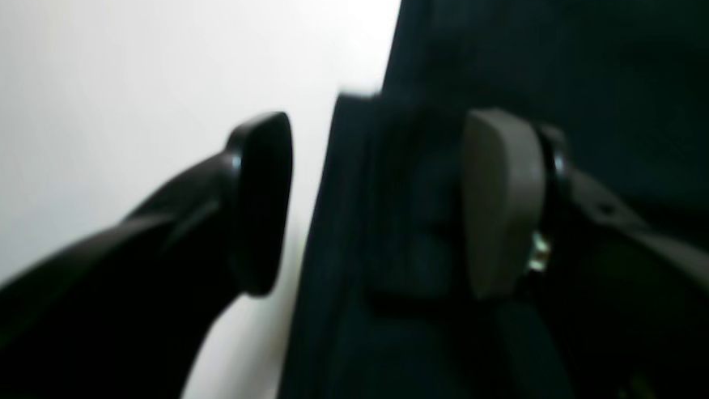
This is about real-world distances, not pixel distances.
How distant is the point at 104,93 from the point at 31,96? Roughly is fine.
Answer: Approximately 4 centimetres.
How distant is the point at 42,95 from the point at 119,102? Roughly is fine.
Answer: Approximately 4 centimetres.
How distant is the point at 553,13 from the point at 111,136? Roughly is fine.
Answer: Approximately 18 centimetres.
Tell me the distance from the viewpoint to the point at 119,102. Roughly is fine.
Answer: Somewhere near 19 centimetres.
Give me the range from the camera to the point at 42,95. Roughly is fine.
Answer: Roughly 20 centimetres from the viewpoint.
